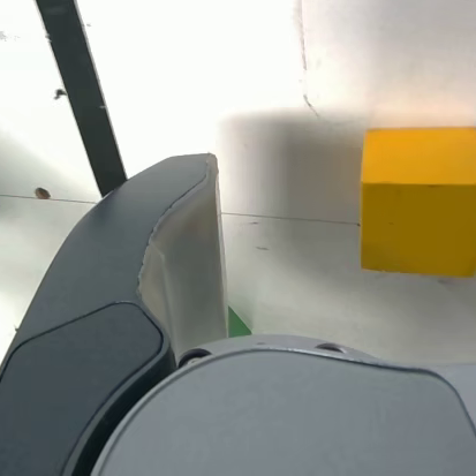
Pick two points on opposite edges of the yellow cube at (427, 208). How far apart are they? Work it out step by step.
True size ≈ 5.5 cm
Edges: (427, 128), (427, 273)
Size in the image = 273 − 128 = 145 px
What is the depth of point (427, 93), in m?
0.166
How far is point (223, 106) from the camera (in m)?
0.194
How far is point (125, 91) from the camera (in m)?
0.204
